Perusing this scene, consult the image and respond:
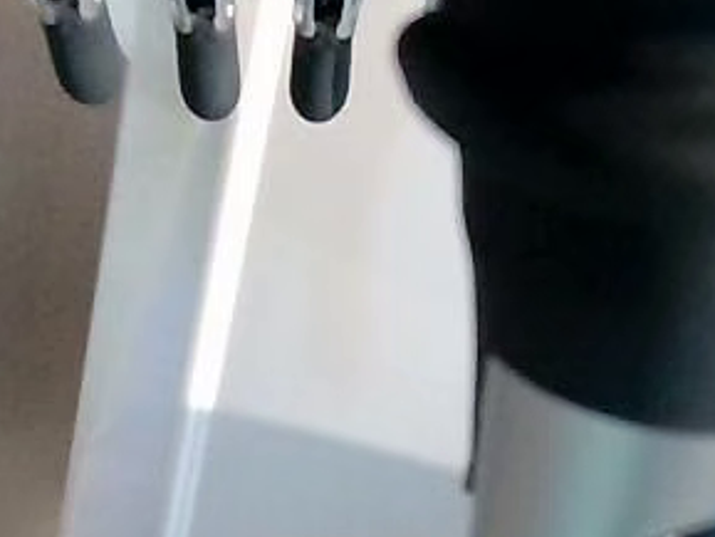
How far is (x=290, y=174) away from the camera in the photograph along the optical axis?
21.6 cm

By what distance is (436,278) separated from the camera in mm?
207

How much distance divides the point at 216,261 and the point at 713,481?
16.9cm

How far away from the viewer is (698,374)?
0.209 ft

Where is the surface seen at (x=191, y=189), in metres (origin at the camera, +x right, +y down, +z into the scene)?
(-0.051, -0.024, 0.237)

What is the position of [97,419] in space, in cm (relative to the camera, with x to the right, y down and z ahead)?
(-9.3, 5.4, 26.7)

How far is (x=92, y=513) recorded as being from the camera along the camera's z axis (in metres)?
0.262

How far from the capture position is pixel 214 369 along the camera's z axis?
0.224m

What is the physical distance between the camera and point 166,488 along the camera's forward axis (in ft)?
0.752

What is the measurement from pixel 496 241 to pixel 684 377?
0.019m

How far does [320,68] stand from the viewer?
18.3cm

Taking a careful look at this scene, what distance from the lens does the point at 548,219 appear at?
0.209ft

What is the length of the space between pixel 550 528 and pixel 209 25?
14.2 centimetres

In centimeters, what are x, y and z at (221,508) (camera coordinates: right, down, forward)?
(-4.1, 7.2, 22.5)

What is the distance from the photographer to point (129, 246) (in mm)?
267

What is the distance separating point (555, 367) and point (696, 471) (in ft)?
0.050

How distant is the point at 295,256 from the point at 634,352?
0.158 meters
